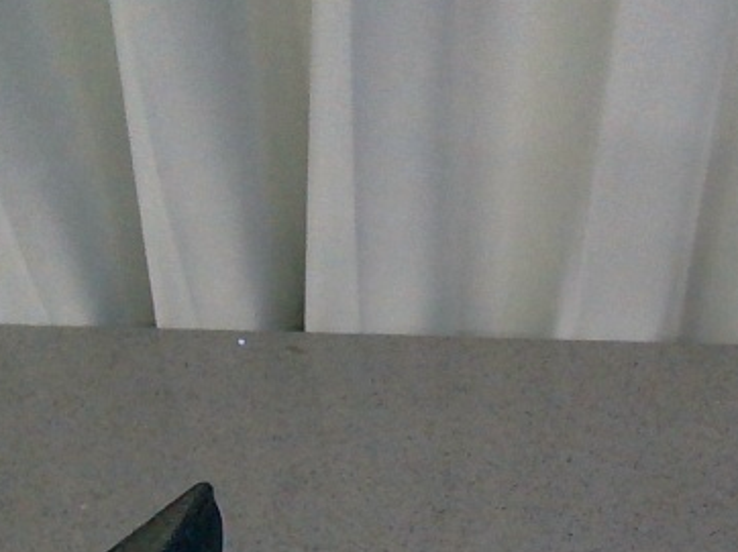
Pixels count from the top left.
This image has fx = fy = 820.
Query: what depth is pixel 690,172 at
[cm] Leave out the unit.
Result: 57.7
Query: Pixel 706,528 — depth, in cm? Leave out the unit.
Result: 45.5
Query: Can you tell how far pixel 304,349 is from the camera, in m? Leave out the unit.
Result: 0.661
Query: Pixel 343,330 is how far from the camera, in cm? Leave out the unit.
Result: 68.1
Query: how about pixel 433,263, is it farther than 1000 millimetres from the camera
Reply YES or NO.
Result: NO.
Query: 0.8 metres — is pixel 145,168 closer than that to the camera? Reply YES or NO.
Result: YES.
